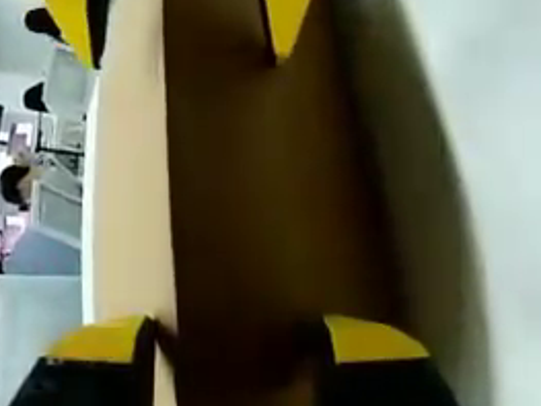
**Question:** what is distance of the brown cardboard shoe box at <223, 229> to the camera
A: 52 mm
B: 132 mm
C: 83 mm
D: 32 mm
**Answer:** B: 132 mm

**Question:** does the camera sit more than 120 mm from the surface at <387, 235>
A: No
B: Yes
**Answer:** B: Yes

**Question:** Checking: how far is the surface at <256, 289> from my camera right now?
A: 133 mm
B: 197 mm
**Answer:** A: 133 mm

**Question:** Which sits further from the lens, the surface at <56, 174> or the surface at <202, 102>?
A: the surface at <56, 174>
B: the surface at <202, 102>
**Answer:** A: the surface at <56, 174>

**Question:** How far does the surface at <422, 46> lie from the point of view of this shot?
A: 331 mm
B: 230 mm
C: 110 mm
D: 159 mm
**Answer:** D: 159 mm

